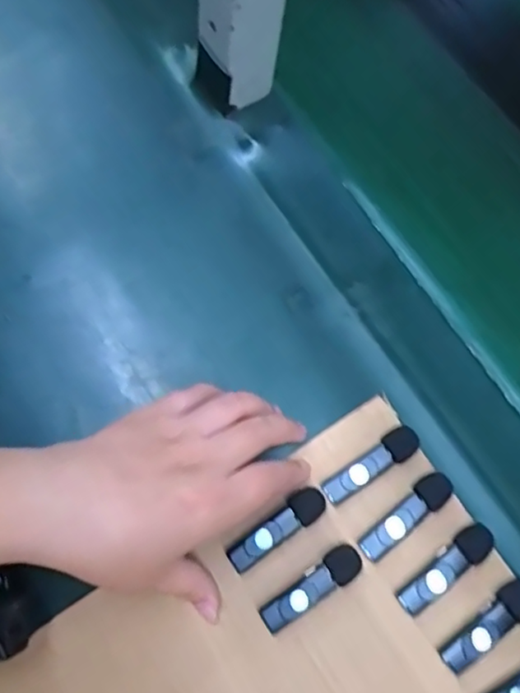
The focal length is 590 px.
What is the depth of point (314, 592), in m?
0.327
